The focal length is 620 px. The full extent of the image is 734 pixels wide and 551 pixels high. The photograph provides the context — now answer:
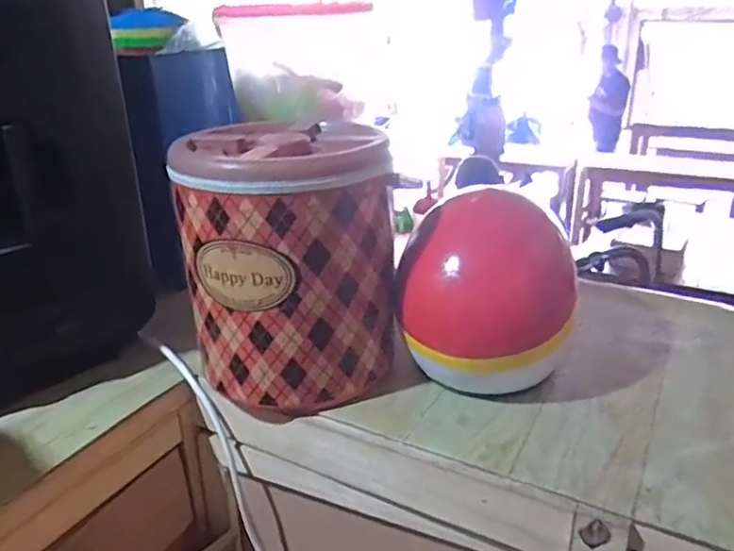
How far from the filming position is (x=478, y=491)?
67.1cm

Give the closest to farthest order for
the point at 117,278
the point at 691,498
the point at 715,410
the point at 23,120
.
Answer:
the point at 691,498, the point at 23,120, the point at 715,410, the point at 117,278

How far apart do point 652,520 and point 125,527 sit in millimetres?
633

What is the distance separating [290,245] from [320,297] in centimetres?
7.4

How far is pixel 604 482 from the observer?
0.65m

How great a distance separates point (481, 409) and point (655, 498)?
0.720 feet

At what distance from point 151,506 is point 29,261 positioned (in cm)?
36.8

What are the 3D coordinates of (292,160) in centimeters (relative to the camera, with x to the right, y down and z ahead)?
(-8.4, -13.1, 70.3)

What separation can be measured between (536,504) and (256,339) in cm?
35.9

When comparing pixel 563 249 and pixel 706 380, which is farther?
pixel 706 380

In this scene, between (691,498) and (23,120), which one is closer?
(691,498)

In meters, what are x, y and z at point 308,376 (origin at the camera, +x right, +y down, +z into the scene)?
(-0.071, 0.124, 0.751)

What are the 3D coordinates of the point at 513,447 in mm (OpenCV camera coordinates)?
(168, 198, 707)

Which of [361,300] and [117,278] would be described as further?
[117,278]

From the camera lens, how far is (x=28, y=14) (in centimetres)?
67.7

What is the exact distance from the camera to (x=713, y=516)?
0.60 meters

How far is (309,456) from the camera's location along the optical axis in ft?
2.63

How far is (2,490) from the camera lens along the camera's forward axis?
67.7cm

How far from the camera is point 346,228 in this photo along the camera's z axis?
69.8 centimetres

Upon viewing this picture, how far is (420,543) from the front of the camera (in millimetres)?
782

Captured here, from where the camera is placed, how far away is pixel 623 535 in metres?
0.61

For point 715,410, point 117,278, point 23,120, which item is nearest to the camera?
point 23,120

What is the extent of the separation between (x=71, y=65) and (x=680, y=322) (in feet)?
3.08
